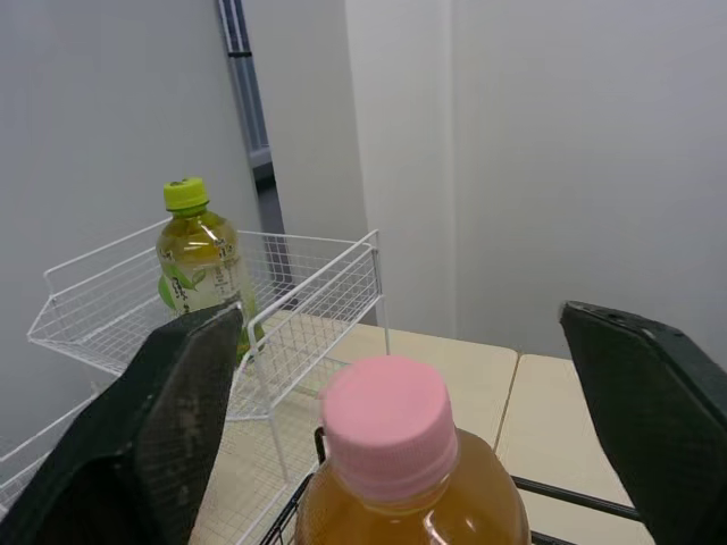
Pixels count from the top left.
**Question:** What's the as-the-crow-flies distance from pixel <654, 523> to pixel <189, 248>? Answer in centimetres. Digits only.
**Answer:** 27.1

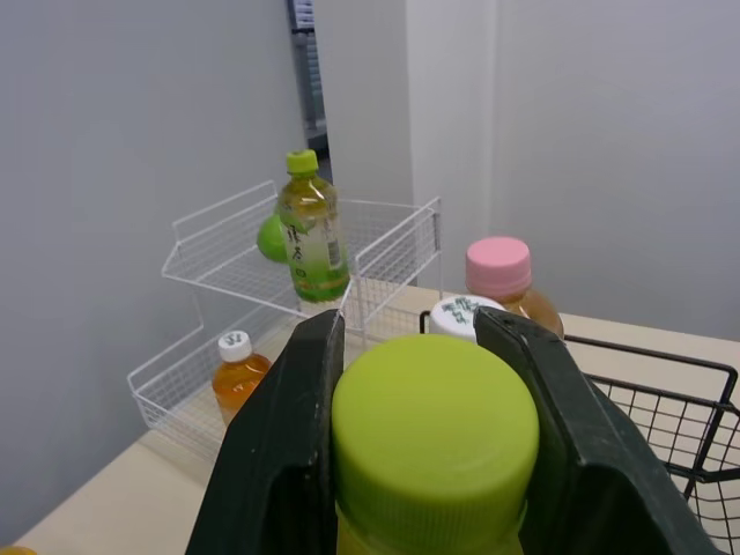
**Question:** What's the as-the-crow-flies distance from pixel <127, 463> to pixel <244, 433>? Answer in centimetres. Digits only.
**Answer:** 52.5

